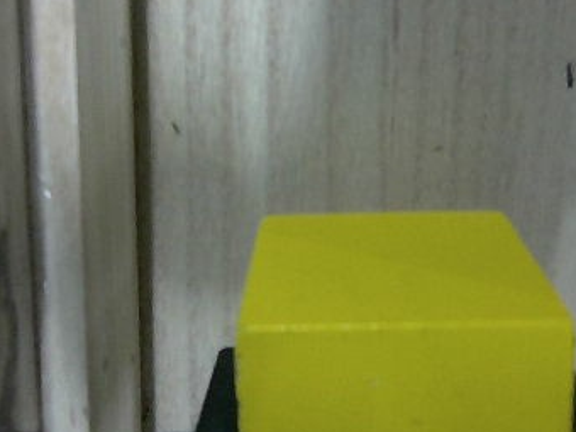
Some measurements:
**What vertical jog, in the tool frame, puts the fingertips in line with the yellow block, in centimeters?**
Up 3 centimeters.

